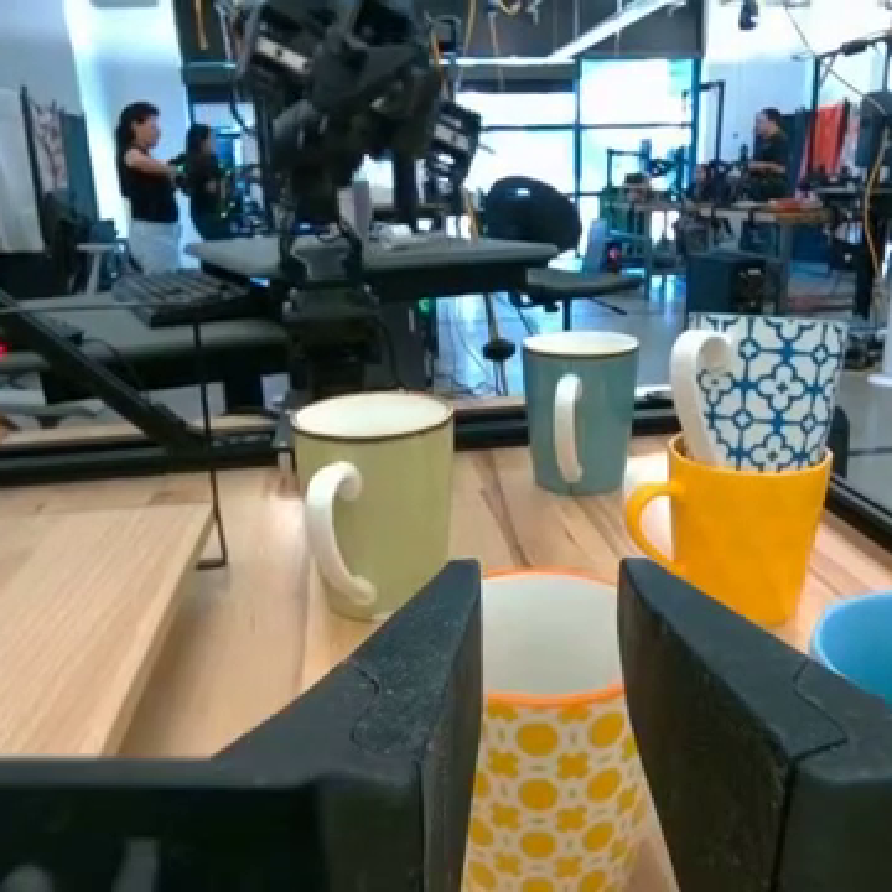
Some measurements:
Prompt: Scanning the image like a line of English text, which would you come to first, the yellow-patterned mug at (x=551, y=747) or the orange-yellow mug at (x=749, y=526)?
Response: the yellow-patterned mug

Prompt: Would `dist(the orange-yellow mug at (x=749, y=526)) > dist(the yellow-patterned mug at (x=551, y=747))` evaluate to true, with dist measured from the camera?
Response: yes

Prompt: A graduated filter darkens the photo progressively toward its top edge. Which of the orange-yellow mug at (x=749, y=526) or the yellow-patterned mug at (x=551, y=747) gets darkened more?
Response: the orange-yellow mug

Prompt: A gripper starting at the camera moves straight at a fixed speed. Which of the orange-yellow mug at (x=749, y=526) or the yellow-patterned mug at (x=551, y=747) takes more time to reach?
Response: the orange-yellow mug

Prompt: Suppose the orange-yellow mug at (x=749, y=526) gets towed away from the yellow-patterned mug at (x=551, y=747). Which side of the orange-yellow mug at (x=749, y=526) is at the front, left or right?
Response: right

Prompt: If you index the photo as a matrix with rows counted from the top, does the orange-yellow mug at (x=749, y=526) sit in an earlier row than the yellow-patterned mug at (x=551, y=747)?
Response: yes

